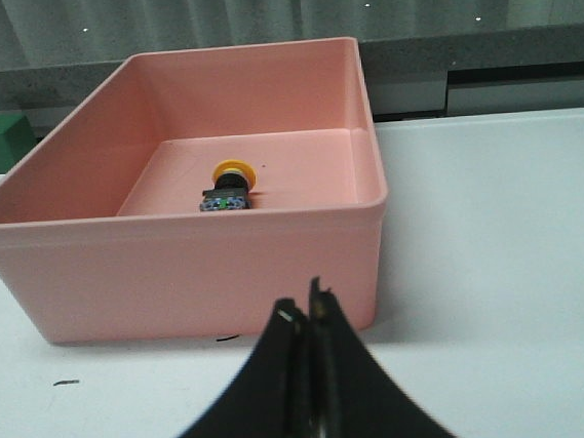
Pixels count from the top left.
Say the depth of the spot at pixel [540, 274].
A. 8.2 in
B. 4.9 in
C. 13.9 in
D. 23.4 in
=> C
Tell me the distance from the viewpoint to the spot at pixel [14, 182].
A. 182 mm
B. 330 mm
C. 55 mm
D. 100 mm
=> B
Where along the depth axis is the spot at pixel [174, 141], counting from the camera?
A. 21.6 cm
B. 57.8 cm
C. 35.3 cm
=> B
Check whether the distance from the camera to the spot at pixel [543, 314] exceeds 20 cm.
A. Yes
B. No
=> A
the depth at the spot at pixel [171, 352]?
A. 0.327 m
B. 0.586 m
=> A
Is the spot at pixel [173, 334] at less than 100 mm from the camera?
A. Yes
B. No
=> B
